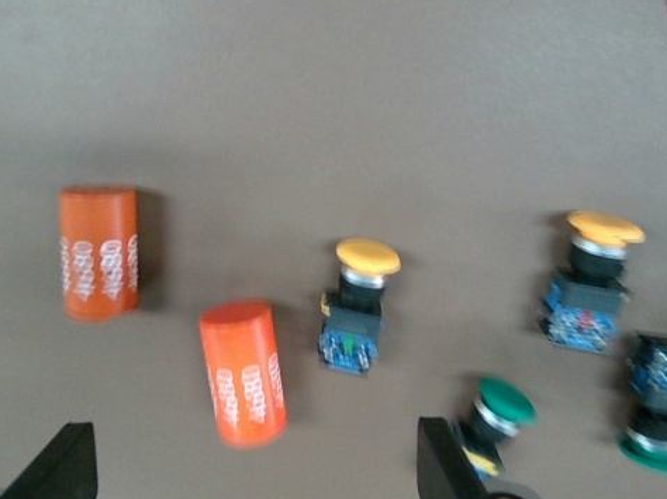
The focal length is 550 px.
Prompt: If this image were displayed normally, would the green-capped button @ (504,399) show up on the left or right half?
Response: right

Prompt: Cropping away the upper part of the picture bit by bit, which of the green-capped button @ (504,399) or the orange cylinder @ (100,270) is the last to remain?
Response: the green-capped button

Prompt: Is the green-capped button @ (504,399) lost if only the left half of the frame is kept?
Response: yes

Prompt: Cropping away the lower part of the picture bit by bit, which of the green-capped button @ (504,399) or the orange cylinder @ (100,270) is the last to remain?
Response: the orange cylinder

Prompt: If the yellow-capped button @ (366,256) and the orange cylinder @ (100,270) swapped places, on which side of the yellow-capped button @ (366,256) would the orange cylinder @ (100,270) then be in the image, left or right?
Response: right

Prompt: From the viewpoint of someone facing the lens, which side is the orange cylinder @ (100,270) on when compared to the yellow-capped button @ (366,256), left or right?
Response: right

